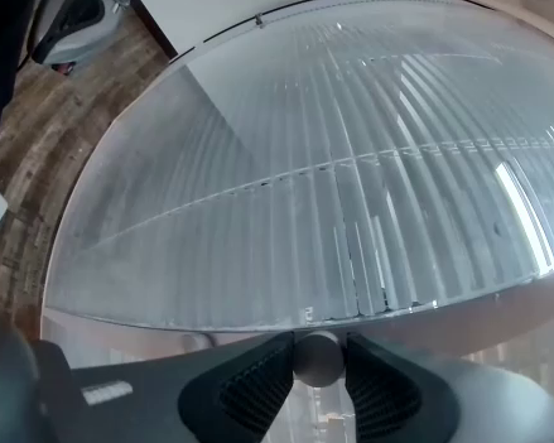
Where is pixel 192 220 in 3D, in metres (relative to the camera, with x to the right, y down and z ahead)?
(-0.108, -0.002, 0.244)

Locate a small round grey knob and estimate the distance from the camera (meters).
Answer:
(318,359), 0.096 meters

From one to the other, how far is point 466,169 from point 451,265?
102mm

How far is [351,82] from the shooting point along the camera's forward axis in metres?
0.25

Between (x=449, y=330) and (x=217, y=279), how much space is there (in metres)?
0.19

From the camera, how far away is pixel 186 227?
0.798 feet

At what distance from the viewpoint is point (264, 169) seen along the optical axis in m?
0.23

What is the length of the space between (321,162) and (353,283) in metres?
0.13

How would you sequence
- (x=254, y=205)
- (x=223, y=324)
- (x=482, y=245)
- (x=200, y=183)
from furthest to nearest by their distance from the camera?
1. (x=200, y=183)
2. (x=254, y=205)
3. (x=223, y=324)
4. (x=482, y=245)

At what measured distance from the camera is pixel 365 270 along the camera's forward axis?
0.13 meters

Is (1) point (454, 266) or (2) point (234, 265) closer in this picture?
(1) point (454, 266)

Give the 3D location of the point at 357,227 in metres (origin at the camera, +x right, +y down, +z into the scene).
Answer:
(0.066, 0.005, 0.147)

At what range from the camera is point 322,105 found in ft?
0.81

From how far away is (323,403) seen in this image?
0.293ft

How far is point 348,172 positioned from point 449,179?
3.83 inches

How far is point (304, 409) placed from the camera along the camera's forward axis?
0.09 meters

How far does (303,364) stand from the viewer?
9.6 centimetres

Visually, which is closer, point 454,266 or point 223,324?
point 454,266
